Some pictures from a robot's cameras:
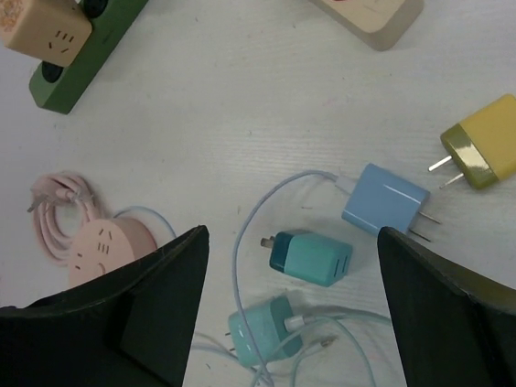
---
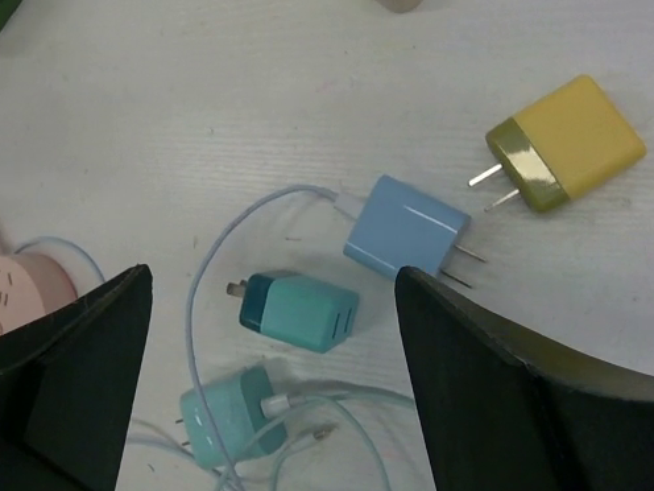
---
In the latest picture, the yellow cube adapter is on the right.
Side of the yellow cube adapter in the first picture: right.
